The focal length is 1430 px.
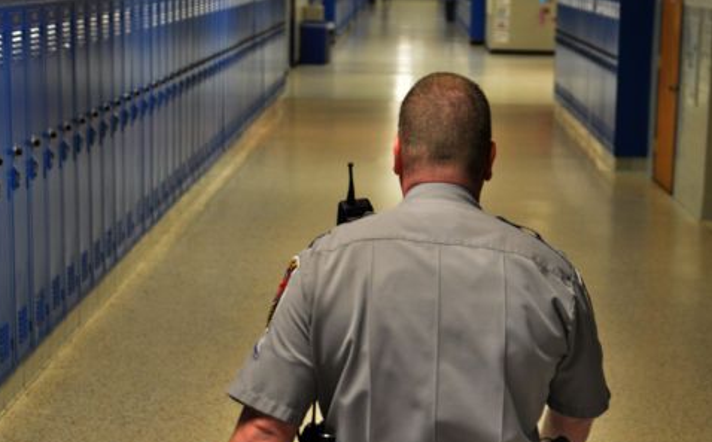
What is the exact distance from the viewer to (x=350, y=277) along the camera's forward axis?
7.12 feet

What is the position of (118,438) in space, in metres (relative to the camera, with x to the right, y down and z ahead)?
(-0.90, 0.83, 5.46)

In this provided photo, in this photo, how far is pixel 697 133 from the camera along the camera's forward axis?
35.4 ft

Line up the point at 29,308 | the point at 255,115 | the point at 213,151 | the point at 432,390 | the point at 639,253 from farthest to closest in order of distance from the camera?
the point at 255,115 > the point at 213,151 > the point at 639,253 > the point at 29,308 > the point at 432,390

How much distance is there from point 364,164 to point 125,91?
4.94m

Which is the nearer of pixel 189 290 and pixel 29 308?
pixel 29 308

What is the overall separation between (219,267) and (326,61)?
16.7 meters

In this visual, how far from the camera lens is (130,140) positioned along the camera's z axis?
840 cm

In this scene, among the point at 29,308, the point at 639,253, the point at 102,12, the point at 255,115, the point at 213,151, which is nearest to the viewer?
the point at 29,308

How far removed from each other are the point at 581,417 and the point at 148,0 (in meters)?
6.92

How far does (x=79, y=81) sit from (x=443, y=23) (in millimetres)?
36302

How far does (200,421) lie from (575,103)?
11.1 metres

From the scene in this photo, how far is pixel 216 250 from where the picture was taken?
355 inches

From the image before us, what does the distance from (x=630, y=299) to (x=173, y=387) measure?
2.86 meters

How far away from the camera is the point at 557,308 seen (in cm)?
220

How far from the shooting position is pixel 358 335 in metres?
2.16

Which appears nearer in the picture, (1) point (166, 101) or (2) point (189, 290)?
(2) point (189, 290)

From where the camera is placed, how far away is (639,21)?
1278 centimetres

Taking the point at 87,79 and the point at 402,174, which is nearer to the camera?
the point at 402,174

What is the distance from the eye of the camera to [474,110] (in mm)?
2258

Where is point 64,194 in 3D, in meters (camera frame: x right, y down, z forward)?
(-1.33, -0.12, 6.65)

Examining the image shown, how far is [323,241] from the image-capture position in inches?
87.9

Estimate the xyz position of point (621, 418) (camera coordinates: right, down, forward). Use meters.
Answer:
(1.08, 0.81, 5.74)
